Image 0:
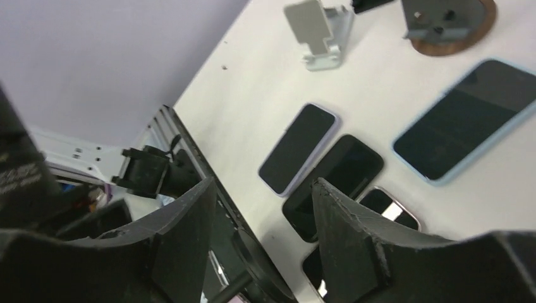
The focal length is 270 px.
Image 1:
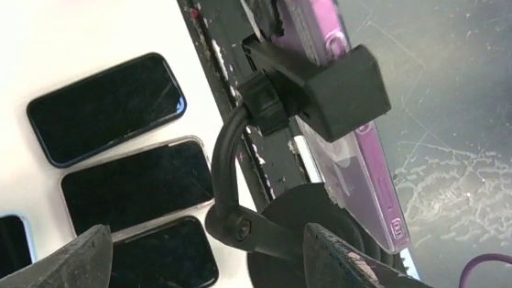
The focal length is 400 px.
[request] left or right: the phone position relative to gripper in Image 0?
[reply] Right.
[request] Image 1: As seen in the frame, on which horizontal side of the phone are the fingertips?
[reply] Right.
